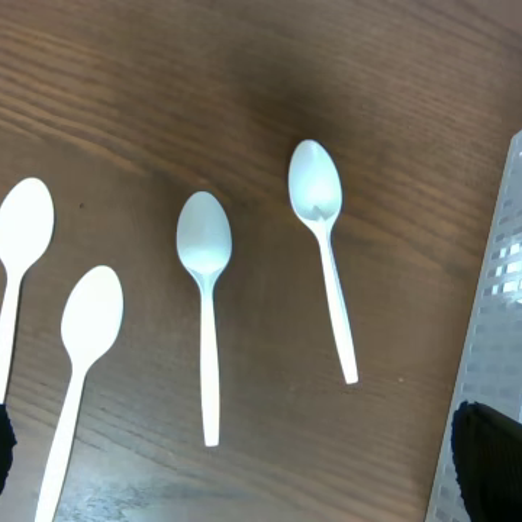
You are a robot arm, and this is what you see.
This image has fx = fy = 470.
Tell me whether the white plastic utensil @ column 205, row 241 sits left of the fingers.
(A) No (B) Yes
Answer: B
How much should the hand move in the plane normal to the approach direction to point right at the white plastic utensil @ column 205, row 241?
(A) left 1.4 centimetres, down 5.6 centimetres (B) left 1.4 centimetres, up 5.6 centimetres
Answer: A
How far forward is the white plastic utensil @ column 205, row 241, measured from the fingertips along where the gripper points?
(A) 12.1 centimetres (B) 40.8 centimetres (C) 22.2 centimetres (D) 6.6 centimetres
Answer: C
